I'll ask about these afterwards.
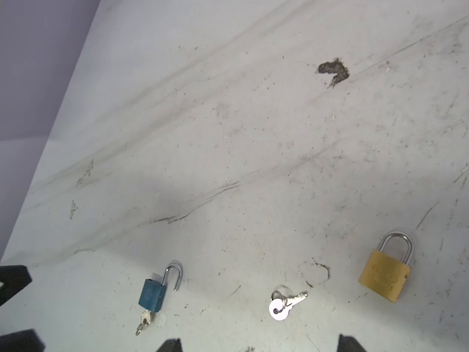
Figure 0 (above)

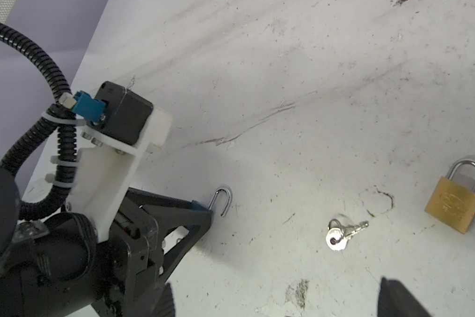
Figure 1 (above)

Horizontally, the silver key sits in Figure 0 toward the left.
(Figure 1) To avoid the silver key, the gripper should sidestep left.
